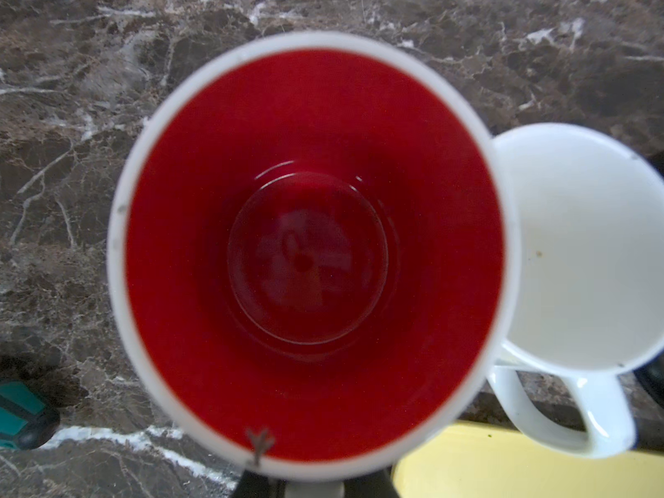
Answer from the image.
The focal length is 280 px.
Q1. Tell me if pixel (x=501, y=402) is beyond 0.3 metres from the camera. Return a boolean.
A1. false

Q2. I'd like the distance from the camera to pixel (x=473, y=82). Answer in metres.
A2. 0.21 metres

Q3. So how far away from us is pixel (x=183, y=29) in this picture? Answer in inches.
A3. 8 inches

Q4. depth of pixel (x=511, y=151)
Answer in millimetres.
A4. 109 millimetres

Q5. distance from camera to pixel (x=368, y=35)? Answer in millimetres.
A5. 211 millimetres

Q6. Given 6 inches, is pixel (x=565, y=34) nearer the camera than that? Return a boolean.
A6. false

